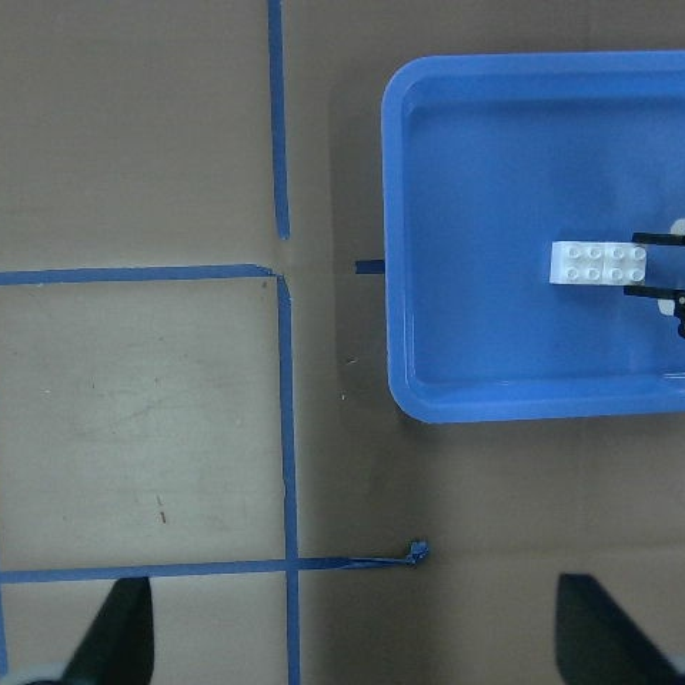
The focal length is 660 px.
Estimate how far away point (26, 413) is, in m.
0.516
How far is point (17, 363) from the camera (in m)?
0.512
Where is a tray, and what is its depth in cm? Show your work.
Pixel: (517, 153)
Edges: (569, 53), (577, 415)
Span in the image = sqrt((577 - 569)^2 + (415 - 53)^2) = 362 px
Physical span ≈ 26.2 cm
Distance = focal length * physical span / span in the image = 660 * 26.2 / 362 = 47.8 cm
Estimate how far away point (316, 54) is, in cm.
49.3
